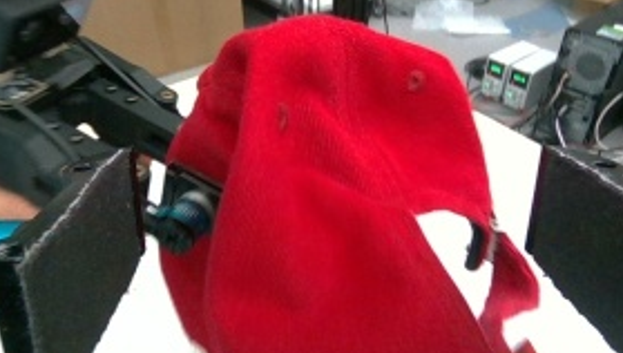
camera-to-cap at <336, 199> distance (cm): 10.0
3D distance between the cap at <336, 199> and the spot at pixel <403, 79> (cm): 4.0
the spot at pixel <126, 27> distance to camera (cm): 179.8
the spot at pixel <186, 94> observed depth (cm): 61.3
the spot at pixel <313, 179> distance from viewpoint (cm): 10.2
